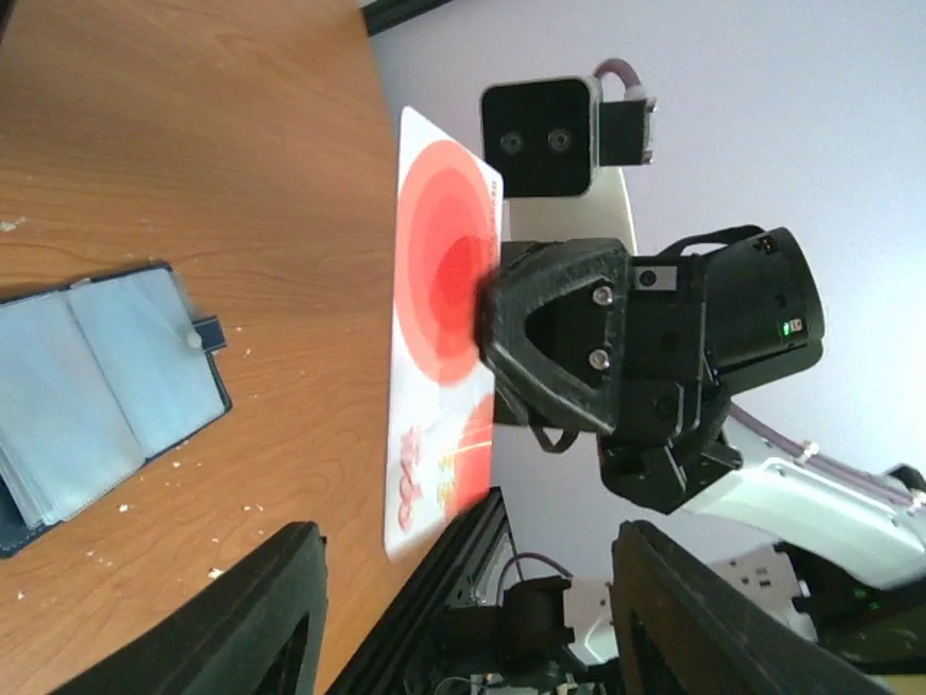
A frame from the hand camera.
Query: To get to the card holder at (110, 380), does the white-and-red card need to travel up or down in the frame?
Result: Down.
Query: To get the white-and-red card over to the card holder at (110, 380), would it have to go right or left in the image?
Result: Left.
Query: Benchmarked against the white-and-red card, is the card holder at (110, 380) farther or closer from the viewer's standpoint?
Result: Farther.
